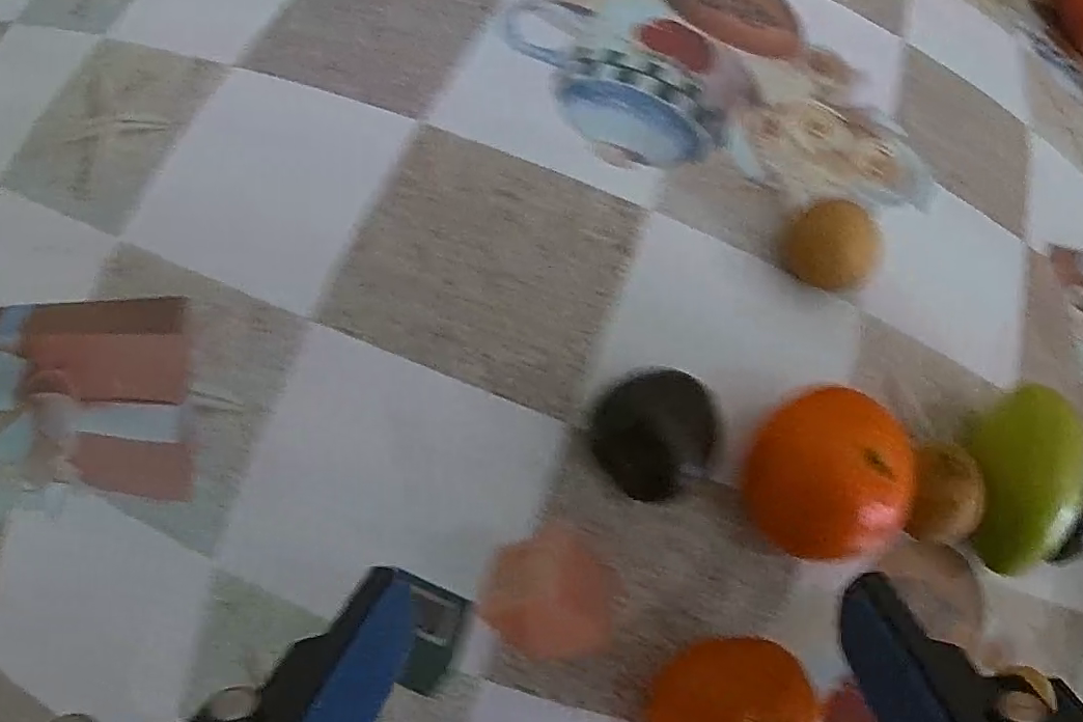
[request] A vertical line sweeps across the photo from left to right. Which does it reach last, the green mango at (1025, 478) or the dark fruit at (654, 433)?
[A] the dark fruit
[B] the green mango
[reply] [B] the green mango
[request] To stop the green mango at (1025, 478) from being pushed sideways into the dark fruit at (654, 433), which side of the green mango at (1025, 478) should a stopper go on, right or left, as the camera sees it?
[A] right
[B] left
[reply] [B] left
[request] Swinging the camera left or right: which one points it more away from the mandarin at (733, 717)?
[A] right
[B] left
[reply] [B] left
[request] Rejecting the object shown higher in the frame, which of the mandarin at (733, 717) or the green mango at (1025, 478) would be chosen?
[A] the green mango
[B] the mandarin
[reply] [B] the mandarin
